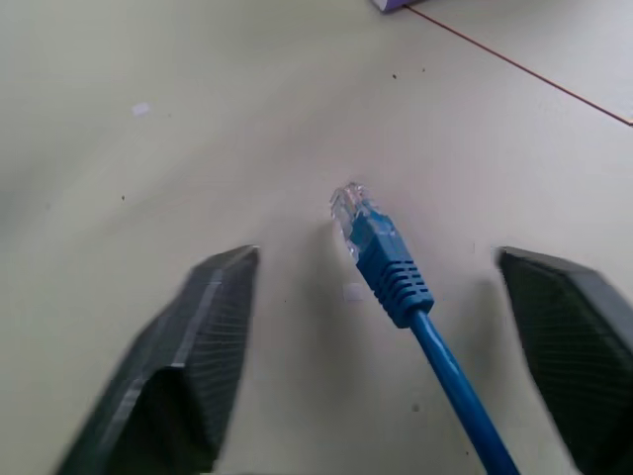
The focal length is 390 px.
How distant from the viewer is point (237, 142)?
13.3cm

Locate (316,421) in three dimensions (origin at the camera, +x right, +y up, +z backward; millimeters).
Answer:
(1, -41, -87)

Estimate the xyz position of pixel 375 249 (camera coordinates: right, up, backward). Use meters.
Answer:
(0.015, -0.003, -0.094)

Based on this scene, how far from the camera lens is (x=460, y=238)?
4.43 inches

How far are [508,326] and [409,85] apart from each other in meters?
0.10

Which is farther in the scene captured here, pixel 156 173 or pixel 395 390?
pixel 156 173

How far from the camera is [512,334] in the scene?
3.80 inches

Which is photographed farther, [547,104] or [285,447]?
[547,104]

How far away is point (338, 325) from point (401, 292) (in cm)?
2.2

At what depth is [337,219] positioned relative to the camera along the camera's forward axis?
0.11 m

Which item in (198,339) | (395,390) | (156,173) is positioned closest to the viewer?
(198,339)

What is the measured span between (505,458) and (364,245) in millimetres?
51

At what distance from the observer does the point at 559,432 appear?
0.240 feet

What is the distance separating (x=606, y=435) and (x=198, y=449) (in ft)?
0.22

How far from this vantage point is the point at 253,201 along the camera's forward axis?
12.2cm

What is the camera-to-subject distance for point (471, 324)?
9.9cm

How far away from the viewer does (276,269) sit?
0.362 feet

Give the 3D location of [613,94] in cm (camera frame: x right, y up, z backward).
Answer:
(11.5, 5.4, -14.7)

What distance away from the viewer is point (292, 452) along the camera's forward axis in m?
0.08

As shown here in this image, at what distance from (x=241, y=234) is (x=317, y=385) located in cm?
4.9

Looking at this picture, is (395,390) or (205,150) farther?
(205,150)

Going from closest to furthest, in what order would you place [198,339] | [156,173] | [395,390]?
[198,339], [395,390], [156,173]
